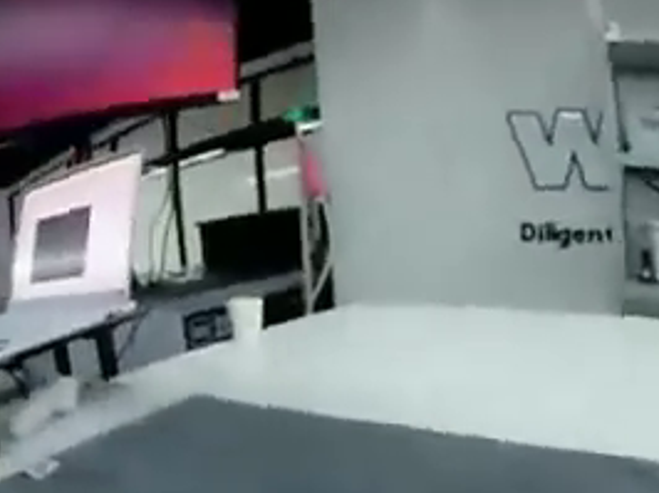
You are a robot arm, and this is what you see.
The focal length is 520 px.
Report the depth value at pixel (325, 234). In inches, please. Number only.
120.6
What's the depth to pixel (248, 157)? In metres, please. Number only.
4.437
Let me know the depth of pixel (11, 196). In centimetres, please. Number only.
601.0
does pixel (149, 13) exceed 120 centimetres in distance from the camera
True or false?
false
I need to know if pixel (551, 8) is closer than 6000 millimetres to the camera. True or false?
true
